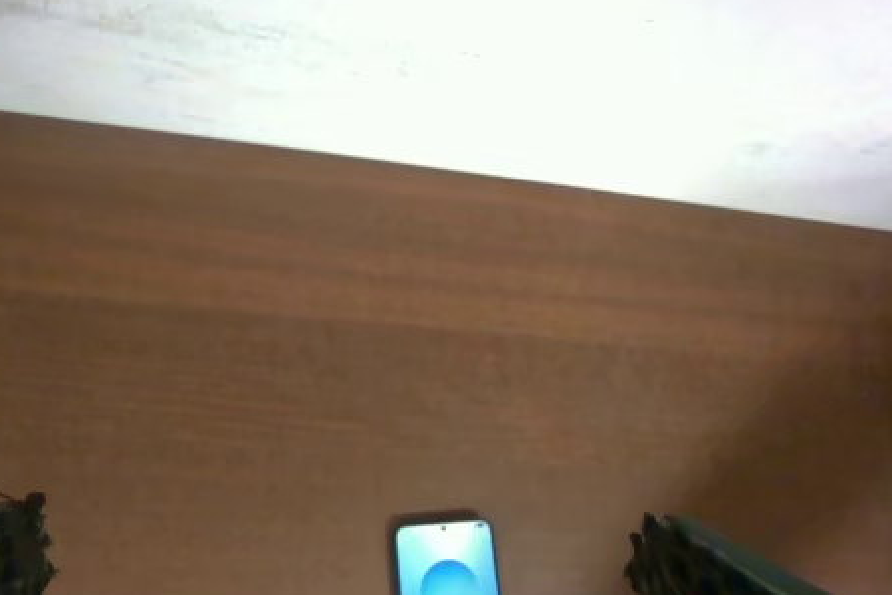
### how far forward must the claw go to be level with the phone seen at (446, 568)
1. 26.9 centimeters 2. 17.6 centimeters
1. 26.9 centimeters

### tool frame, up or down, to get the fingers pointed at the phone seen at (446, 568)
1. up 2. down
2. down

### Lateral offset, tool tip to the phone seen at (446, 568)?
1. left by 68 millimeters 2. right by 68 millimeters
2. right by 68 millimeters

